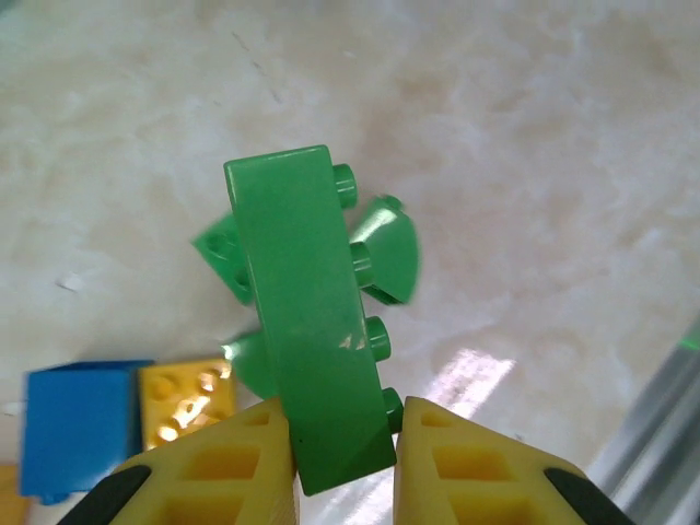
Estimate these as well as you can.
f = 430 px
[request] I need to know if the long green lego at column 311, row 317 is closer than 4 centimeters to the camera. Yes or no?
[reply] no
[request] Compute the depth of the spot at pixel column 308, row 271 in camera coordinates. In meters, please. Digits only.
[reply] 0.082
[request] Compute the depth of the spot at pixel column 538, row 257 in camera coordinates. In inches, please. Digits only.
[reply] 7.8
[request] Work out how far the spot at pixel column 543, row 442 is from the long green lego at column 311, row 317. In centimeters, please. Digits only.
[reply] 15.9
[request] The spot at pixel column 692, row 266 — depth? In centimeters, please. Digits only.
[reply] 20.9
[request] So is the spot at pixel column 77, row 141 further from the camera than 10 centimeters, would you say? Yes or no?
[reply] yes
